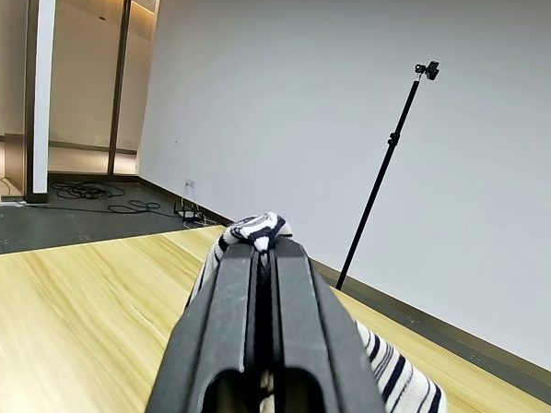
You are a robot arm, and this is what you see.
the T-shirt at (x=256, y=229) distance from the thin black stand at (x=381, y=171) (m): 0.795
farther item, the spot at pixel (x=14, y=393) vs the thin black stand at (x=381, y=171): thin black stand at (x=381, y=171)
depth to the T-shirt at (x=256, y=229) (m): 0.093
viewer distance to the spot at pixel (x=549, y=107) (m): 1.481
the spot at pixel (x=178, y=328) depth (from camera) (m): 0.059
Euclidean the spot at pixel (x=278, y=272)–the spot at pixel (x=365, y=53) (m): 2.238
